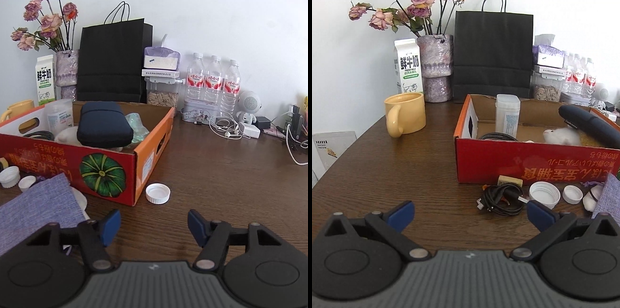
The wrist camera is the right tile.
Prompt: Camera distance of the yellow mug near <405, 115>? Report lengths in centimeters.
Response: I'd estimate 36.2cm.

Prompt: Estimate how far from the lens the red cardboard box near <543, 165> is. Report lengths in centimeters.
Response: Looks like 21.4cm.

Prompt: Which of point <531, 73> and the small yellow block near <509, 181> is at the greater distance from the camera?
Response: Point <531, 73> is the farther one.

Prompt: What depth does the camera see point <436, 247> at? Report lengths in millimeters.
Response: Estimated at 163mm.

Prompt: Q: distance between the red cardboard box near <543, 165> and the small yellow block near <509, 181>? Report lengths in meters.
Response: Around 0.050m.

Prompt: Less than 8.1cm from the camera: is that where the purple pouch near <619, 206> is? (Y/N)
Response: N

